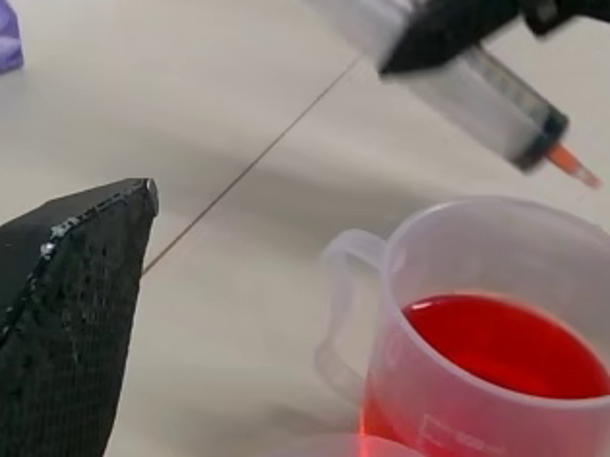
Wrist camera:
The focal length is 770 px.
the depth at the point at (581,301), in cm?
27.0 cm
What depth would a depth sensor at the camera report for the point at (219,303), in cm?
35.7 cm
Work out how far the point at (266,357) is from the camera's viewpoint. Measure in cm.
33.3 cm
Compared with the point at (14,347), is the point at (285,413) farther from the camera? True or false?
True
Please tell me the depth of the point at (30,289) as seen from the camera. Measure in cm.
6.9 cm
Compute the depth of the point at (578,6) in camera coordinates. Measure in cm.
30.3 cm
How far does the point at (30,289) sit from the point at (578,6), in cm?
28.8 cm
